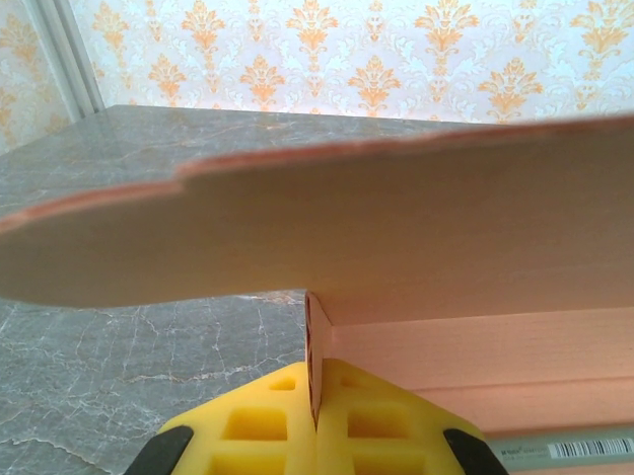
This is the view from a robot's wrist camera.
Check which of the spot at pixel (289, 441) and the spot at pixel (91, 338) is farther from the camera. The spot at pixel (91, 338).
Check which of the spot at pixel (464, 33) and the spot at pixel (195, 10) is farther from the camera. The spot at pixel (195, 10).
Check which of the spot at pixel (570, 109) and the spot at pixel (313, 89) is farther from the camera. The spot at pixel (313, 89).
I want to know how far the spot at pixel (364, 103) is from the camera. 47.3cm.
